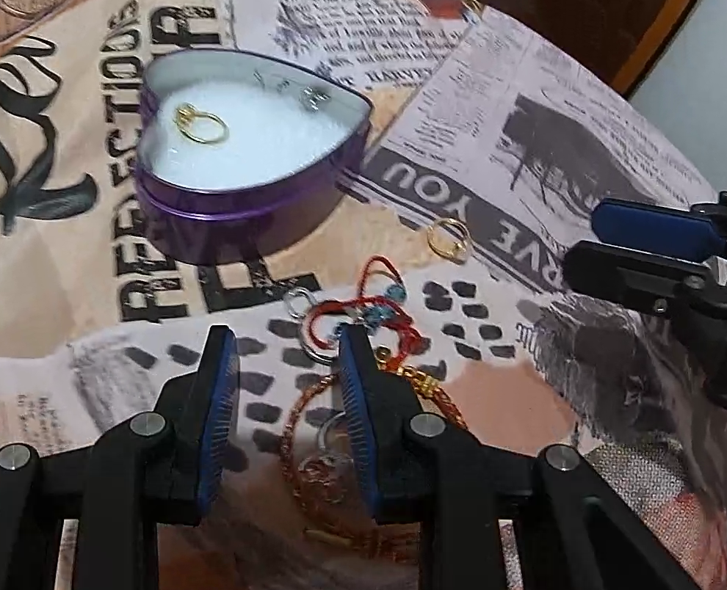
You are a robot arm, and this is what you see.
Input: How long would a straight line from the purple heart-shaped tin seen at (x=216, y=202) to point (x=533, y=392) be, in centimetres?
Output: 12.7
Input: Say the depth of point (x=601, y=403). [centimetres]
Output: 14.7
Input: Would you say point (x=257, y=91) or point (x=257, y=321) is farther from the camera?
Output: point (x=257, y=91)
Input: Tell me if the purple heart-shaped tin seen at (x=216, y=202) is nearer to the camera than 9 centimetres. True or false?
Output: false
